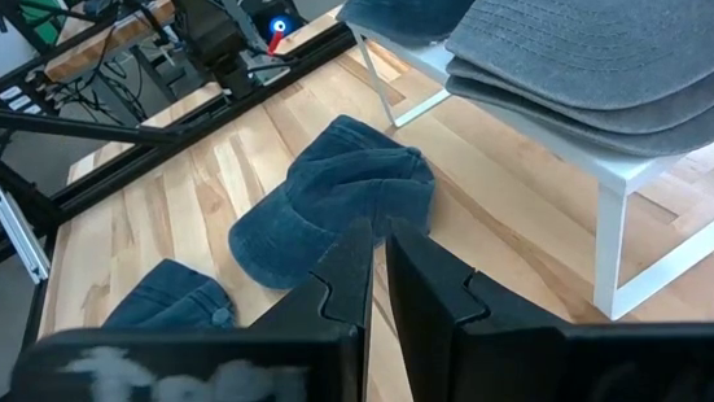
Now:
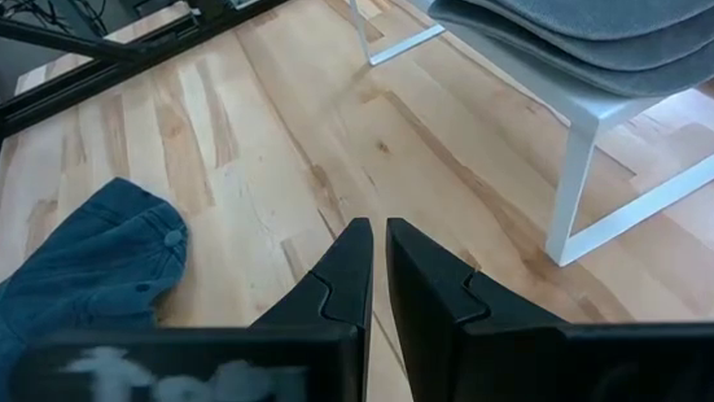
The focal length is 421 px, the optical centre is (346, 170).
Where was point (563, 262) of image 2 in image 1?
[614, 316]
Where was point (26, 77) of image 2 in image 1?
[77, 165]
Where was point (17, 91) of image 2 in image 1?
[69, 180]
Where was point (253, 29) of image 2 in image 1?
[280, 101]
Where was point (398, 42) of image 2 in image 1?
[420, 102]
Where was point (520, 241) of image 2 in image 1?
[566, 295]
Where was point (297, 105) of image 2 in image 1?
hidden
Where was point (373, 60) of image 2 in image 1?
[398, 122]
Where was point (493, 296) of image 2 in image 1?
on the gripper
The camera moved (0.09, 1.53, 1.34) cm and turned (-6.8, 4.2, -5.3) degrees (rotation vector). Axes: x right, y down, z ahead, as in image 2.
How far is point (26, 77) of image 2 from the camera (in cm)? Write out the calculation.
Match in image 1: (77, 165)
Lens distortion: small
Corrected for the turn = (77, 165) rotated by (6.8, -4.2, 5.3) degrees = (32, 85)
Parallax in y = 85 - 77 = 8 px, too small to triangulate
Depth by eye ≈ 74.4 cm
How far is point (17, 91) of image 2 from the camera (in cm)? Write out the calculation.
Match in image 1: (69, 180)
Lens distortion: small
Corrected for the turn = (69, 180) rotated by (6.8, -4.2, 5.3) degrees = (23, 100)
Parallax in y = 100 - 91 = 9 px, too small to triangulate
Depth by eye ≈ 71.6 cm
